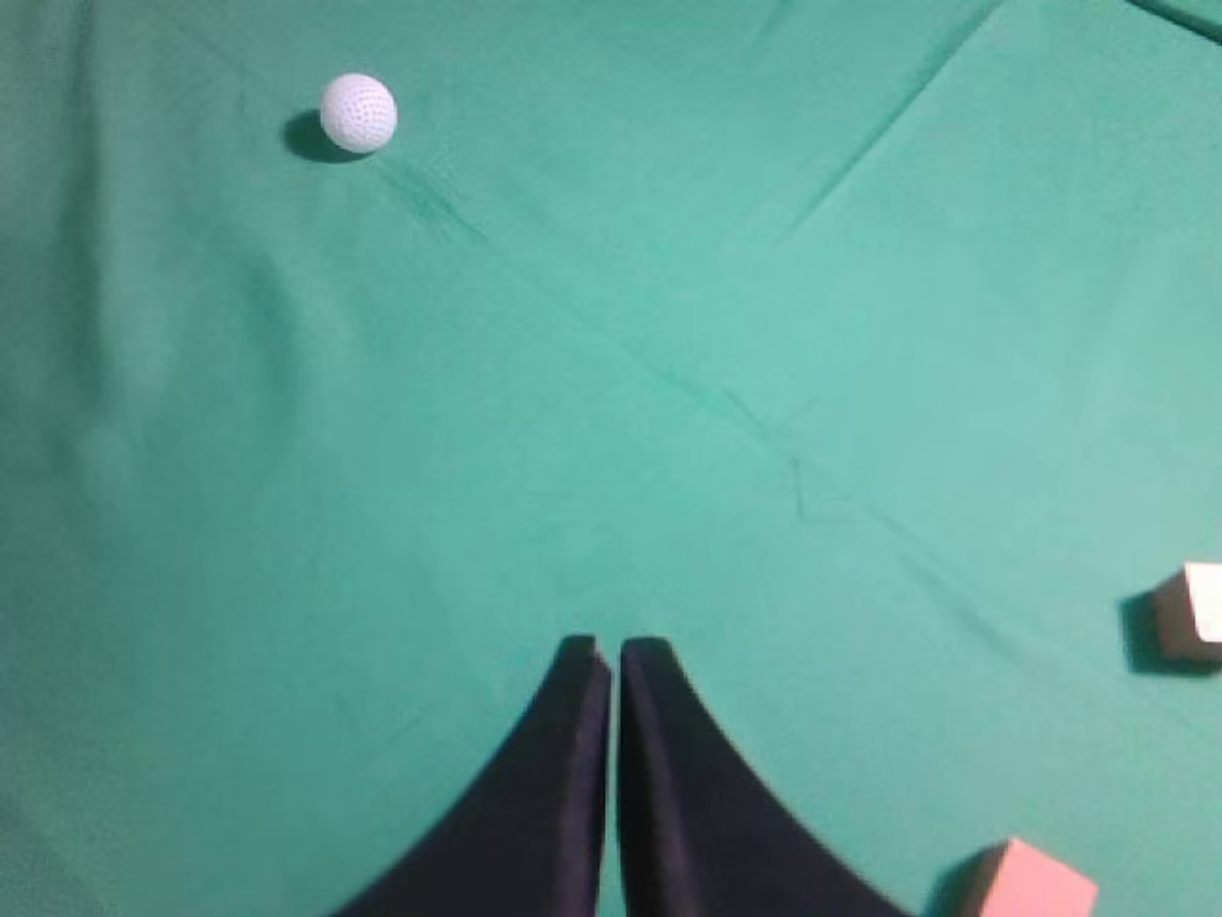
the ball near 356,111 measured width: 40 mm.
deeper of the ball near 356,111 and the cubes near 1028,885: The ball.
